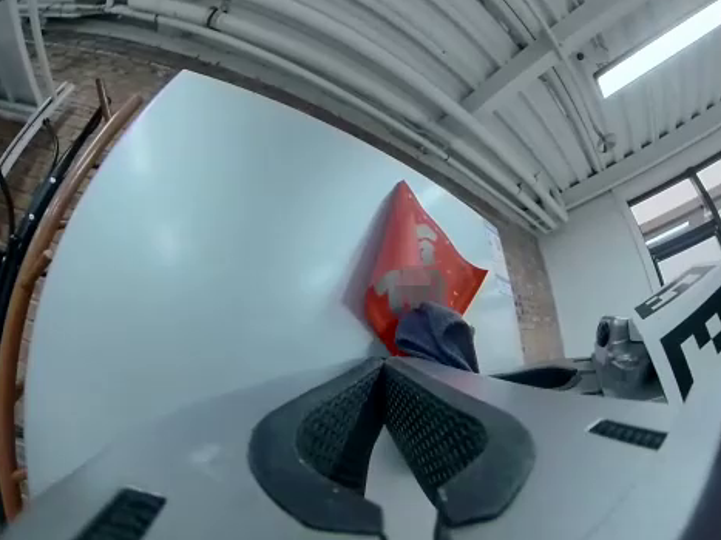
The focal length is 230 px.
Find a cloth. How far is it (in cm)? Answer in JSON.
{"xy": [436, 332], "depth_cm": 13.8}
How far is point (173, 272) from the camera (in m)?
0.108
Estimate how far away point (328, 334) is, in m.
0.151
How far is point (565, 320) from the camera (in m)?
2.134
